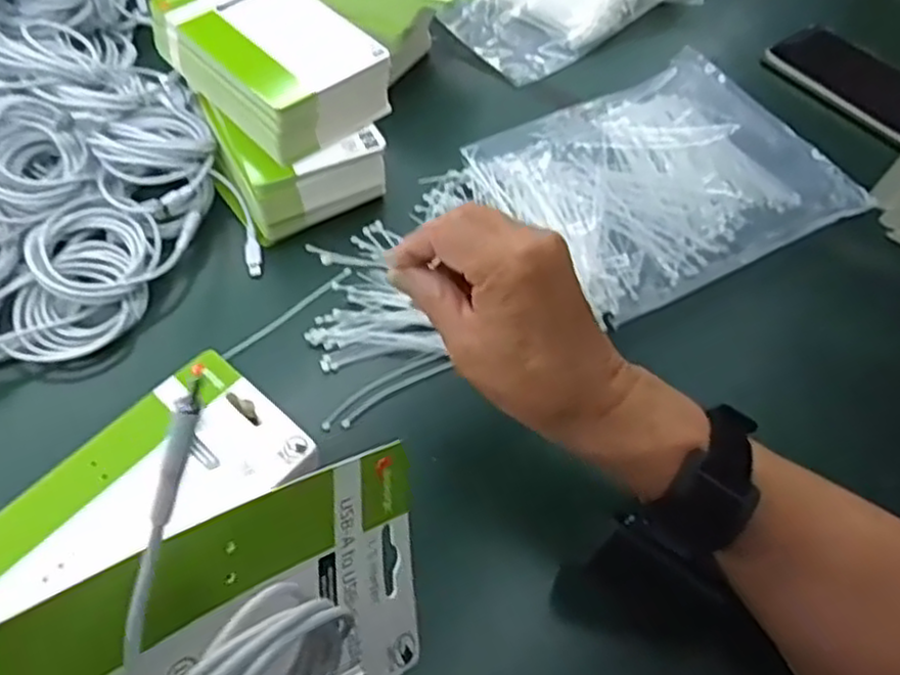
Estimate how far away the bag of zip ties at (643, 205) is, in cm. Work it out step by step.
Opposite edges: (464, 150), (872, 205)
True span ≈ 31.5 cm
Apparent span = √((872 − 464)² + (205 − 150)²) = 412 px
Focal length ≈ 730 px
Distance = focal length × true span ÷ apparent span = 730 × 31.5 ÷ 412 = 55.8 cm
